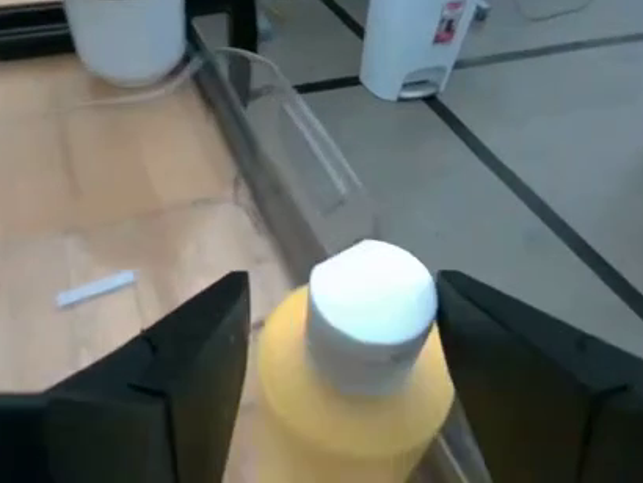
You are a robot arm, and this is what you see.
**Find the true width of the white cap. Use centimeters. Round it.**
2

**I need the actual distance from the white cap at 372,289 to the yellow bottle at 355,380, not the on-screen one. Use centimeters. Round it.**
2

